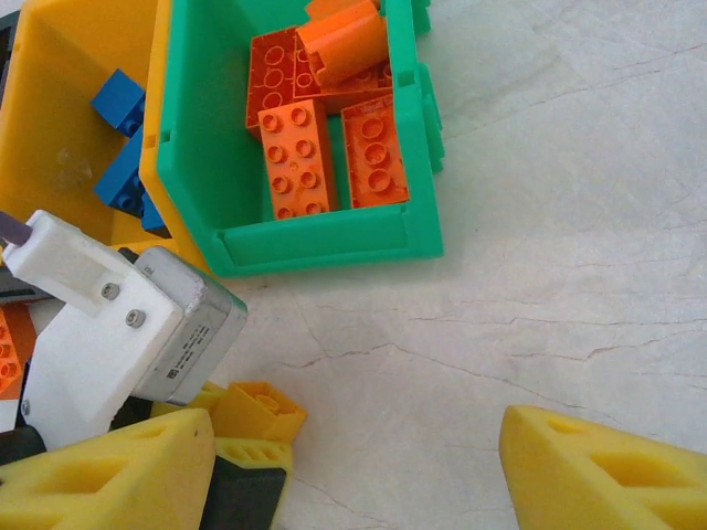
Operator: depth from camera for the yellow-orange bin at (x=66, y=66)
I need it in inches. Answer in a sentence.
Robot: The yellow-orange bin at (x=66, y=66) lies at roughly 11.1 inches from the camera.
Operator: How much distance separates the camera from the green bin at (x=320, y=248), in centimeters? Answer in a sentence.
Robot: Seen from the camera, the green bin at (x=320, y=248) lies at a depth of 20.7 centimeters.
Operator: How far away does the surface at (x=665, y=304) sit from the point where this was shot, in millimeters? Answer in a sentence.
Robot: In this image, the depth of the surface at (x=665, y=304) is roughly 184 millimeters.
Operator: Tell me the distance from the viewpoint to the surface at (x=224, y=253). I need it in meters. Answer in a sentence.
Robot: The distance from the camera to the surface at (x=224, y=253) is 0.217 meters.
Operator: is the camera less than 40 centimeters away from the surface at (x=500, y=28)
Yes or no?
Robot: Yes
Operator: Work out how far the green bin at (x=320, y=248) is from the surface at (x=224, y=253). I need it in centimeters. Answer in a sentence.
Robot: distance from the green bin at (x=320, y=248) to the surface at (x=224, y=253) is roughly 5.0 centimeters
